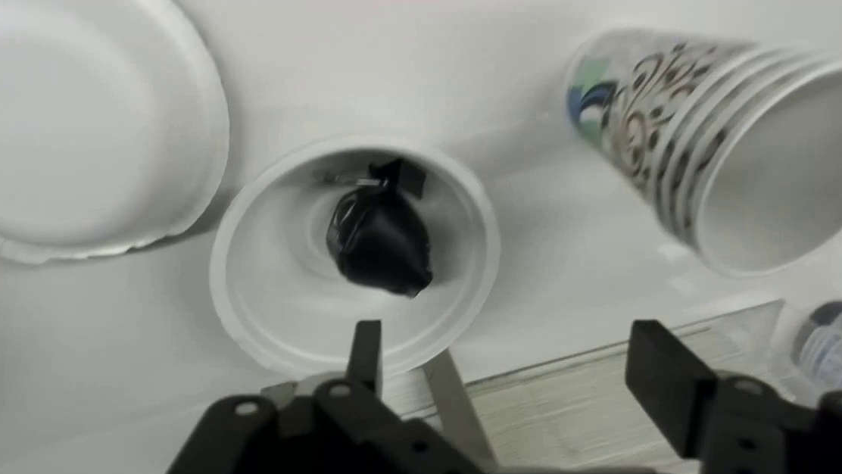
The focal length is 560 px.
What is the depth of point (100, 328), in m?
0.333
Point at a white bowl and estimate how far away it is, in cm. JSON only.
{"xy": [290, 305], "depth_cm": 34.2}
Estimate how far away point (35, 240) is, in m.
0.260
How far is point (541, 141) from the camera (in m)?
0.331
